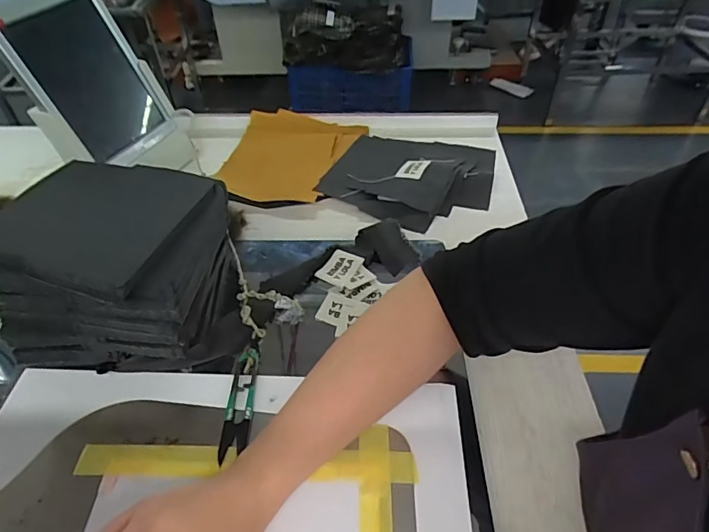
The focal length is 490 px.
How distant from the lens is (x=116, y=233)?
0.417 meters

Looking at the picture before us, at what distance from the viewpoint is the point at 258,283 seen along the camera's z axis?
528 millimetres

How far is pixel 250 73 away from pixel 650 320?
2.468 m

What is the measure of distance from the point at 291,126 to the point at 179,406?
1.514 feet

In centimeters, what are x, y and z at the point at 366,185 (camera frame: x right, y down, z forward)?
(1.6, -10.8, 64.9)

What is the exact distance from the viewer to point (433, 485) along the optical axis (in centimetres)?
37.2

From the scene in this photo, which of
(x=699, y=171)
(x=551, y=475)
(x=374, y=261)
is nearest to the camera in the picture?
(x=699, y=171)

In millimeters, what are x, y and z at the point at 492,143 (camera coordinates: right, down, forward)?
(217, -193, 765)

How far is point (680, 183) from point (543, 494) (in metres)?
0.271

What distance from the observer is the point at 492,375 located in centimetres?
44.7

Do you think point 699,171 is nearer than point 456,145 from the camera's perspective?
Yes

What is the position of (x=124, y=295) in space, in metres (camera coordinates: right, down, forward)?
(-0.181, 0.023, 0.383)

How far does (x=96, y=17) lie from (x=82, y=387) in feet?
1.394

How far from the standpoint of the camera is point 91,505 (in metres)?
0.363

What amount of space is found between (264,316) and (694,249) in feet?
1.195

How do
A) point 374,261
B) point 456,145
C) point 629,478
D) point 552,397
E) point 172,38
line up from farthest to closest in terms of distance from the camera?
point 172,38 > point 456,145 > point 374,261 > point 552,397 > point 629,478

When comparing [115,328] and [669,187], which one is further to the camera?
[115,328]

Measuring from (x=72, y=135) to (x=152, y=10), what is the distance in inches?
68.67

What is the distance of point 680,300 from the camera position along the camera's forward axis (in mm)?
223

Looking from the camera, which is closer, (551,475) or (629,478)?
(629,478)

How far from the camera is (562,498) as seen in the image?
15.16 inches

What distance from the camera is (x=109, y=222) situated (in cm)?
42.5

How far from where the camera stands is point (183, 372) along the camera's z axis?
1.446ft
